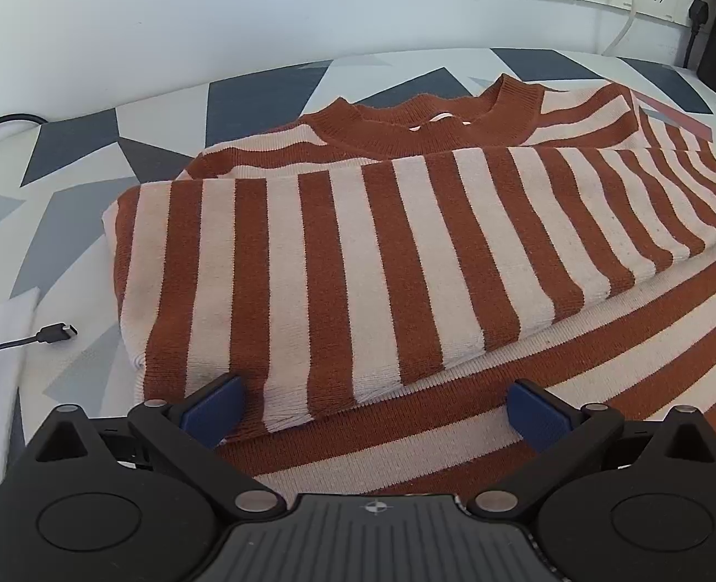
From the lens, the rust-and-cream striped sweater at (373, 261) is about 6.9 inches away.
The picture puts the surface at (304, 331) at a depth of 6.2 inches.
The camera sees the surface at (170, 334) at a depth of 5.8 inches.
The surface at (378, 480) lies at roughly 5.3 inches from the camera.
The surface at (49, 179) lies at roughly 10.2 inches from the camera.
